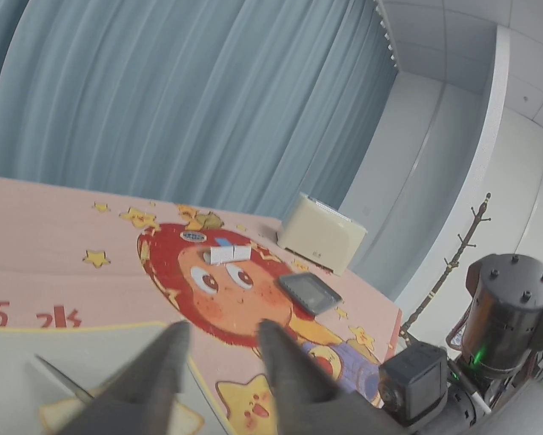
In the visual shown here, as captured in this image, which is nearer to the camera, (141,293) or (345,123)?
(141,293)

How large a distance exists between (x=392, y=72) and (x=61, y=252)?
3.479 metres

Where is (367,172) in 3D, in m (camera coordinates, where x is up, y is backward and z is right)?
(0.548, -2.774, 1.231)

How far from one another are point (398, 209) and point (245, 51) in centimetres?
239.0

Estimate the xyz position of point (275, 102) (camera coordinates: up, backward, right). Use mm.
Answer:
(705, -1296, 51)

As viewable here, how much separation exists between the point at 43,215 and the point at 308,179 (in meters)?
1.951

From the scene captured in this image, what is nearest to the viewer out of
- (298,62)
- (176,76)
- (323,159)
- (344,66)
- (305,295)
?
(305,295)

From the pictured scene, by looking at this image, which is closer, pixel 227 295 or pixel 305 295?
pixel 227 295

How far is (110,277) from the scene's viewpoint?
22.1 centimetres

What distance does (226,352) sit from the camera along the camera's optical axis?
0.744 feet

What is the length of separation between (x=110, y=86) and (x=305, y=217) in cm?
85.5

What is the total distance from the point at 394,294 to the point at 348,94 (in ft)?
7.286

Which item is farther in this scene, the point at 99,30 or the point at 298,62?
the point at 298,62

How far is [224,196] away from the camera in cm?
137.4

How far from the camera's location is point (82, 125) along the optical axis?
24.70 inches

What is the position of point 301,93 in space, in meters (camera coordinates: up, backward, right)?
(0.843, -1.423, 0.237)

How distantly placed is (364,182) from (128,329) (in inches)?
117.33

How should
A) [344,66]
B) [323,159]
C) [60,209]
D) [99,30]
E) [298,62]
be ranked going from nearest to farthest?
1. [60,209]
2. [99,30]
3. [298,62]
4. [344,66]
5. [323,159]

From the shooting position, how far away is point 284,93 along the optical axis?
131.4 centimetres

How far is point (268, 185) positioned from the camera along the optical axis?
1.634 metres

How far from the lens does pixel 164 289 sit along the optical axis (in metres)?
0.262

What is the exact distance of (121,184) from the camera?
2.776 ft

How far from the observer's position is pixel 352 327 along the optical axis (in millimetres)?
426
